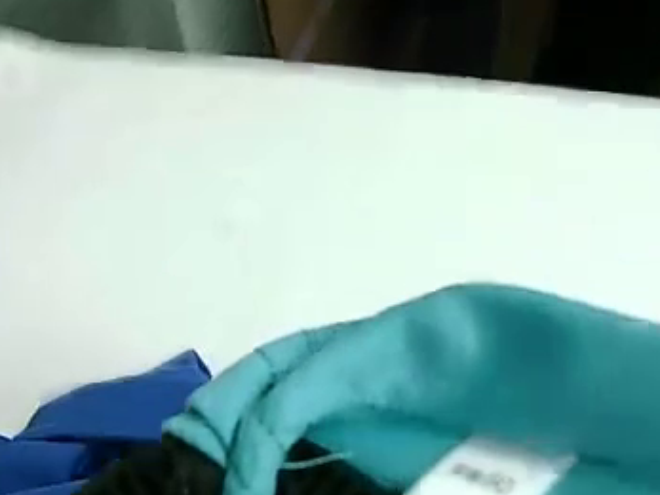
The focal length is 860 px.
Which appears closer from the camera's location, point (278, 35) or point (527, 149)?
point (527, 149)

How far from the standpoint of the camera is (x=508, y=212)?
510 mm

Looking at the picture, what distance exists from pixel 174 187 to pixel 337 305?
0.146 m

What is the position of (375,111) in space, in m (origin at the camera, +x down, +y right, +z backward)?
(-0.090, 0.030, -0.583)

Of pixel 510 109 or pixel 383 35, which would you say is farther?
pixel 383 35

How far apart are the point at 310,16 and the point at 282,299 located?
48.27 inches

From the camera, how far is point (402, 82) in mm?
600

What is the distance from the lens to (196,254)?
50.8 cm

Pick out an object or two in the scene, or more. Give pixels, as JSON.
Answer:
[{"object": "white sewn label", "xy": [491, 490]}]

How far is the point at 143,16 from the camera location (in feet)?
3.593

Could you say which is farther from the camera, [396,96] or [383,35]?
[383,35]

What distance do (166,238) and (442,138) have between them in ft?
0.610

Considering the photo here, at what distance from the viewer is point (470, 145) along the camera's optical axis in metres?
0.552

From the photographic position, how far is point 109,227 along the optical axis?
528 mm

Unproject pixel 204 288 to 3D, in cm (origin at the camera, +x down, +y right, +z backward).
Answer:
(2.3, -7.2, -48.8)

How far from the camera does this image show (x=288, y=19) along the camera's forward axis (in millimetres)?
1520

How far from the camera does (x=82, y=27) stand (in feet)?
3.202

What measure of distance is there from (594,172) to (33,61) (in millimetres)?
413
